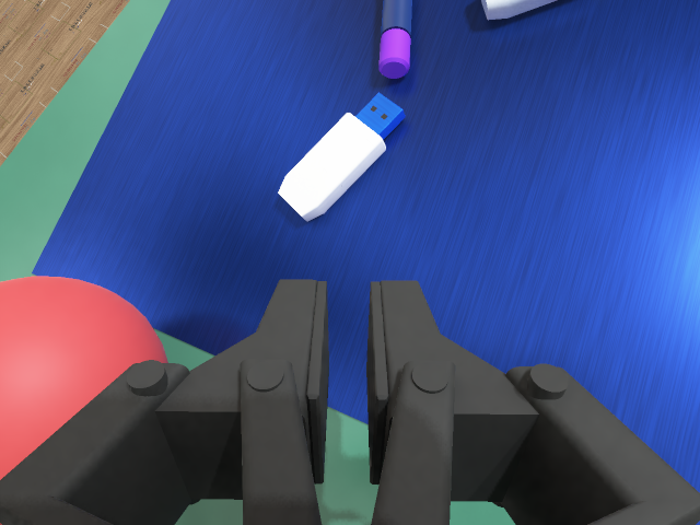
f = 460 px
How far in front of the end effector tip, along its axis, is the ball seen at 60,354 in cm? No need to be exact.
Roughly 1 cm
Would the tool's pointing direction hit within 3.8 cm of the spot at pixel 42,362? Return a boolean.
False
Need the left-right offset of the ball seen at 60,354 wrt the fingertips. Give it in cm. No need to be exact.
7 cm left
